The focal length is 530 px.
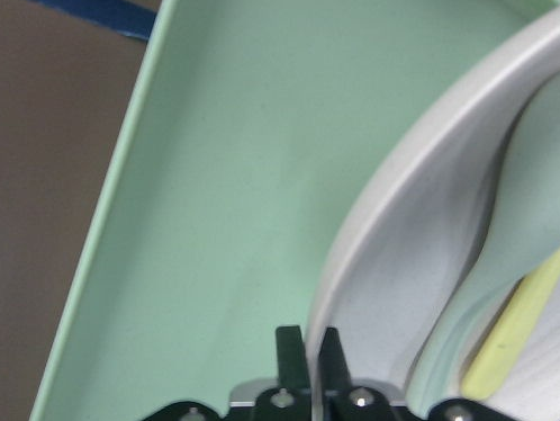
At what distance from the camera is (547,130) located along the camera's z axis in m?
0.15

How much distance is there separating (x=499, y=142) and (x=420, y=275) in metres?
0.05

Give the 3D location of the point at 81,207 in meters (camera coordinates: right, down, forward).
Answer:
(-0.069, -0.001, 0.181)

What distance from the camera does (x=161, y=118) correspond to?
0.18 metres

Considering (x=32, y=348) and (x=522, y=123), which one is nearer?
(x=522, y=123)

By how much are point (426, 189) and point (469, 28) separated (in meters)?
0.11

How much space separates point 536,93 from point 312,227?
0.11 metres

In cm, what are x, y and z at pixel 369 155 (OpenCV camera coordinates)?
(3.9, -2.3, 22.9)

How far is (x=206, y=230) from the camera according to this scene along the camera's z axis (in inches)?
8.16

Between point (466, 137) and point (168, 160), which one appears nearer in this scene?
point (466, 137)

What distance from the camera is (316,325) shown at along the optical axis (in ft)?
0.46

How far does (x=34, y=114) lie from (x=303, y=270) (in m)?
0.13

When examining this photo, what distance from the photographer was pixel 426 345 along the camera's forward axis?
0.20m

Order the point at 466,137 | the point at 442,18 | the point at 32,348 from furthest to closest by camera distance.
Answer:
1. the point at 442,18
2. the point at 32,348
3. the point at 466,137

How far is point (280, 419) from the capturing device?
103 millimetres

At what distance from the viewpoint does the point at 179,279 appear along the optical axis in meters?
0.21

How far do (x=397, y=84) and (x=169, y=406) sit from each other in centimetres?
16.3

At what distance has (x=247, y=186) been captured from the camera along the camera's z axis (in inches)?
8.19

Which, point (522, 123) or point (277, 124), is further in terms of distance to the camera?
point (277, 124)

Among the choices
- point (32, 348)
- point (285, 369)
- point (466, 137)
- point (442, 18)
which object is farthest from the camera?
point (442, 18)

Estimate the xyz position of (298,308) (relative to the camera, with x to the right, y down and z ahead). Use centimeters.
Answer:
(0.9, 4.7, 24.8)

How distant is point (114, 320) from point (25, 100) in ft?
0.29

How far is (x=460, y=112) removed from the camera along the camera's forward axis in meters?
0.12
